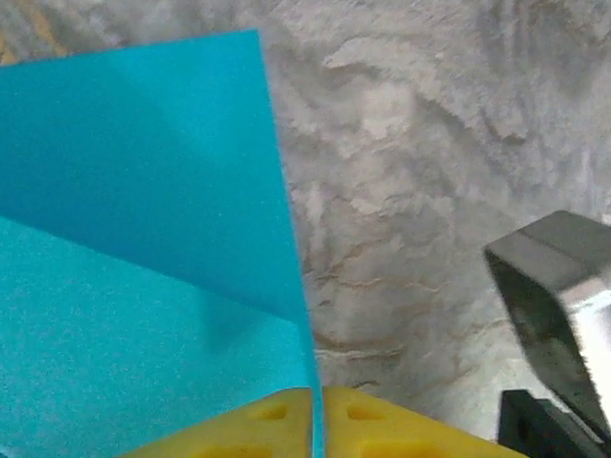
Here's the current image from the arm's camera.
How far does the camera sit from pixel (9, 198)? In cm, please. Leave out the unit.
7.4
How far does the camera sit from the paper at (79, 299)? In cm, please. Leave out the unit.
8.2
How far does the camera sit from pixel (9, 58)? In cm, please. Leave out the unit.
7.4
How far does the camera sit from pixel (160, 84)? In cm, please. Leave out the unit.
8.9
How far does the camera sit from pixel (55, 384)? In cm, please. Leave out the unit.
8.0
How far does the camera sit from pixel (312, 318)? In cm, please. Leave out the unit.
12.7
